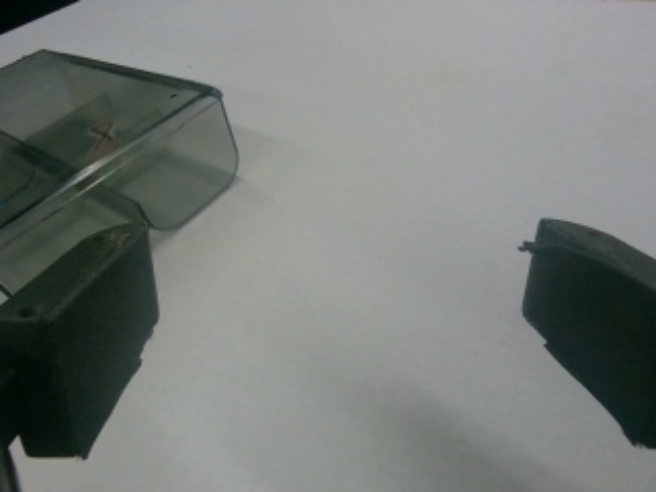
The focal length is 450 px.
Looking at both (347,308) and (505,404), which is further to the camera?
(347,308)

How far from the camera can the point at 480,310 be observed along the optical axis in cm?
15.9

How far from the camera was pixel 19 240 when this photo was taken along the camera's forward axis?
15.5 centimetres

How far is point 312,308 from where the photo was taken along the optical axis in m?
0.169

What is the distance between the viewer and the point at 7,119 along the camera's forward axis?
11.34 inches

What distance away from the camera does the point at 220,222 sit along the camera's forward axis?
21.3cm

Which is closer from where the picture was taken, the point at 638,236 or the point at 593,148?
the point at 638,236

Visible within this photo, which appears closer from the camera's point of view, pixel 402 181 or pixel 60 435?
pixel 60 435

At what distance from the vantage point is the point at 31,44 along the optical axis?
1.556ft

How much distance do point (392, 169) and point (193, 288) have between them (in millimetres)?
112

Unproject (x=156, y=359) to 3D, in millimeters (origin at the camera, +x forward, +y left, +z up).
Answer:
(162, 64, -42)

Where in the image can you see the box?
[60, 154]

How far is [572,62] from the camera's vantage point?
27.1 cm

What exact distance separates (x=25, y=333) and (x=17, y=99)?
11.90 inches

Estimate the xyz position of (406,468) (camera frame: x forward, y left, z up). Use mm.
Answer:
(125, -22, -62)

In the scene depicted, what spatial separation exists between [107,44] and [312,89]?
269 millimetres

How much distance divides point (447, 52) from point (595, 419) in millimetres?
253

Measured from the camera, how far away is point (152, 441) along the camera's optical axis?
5.52 inches
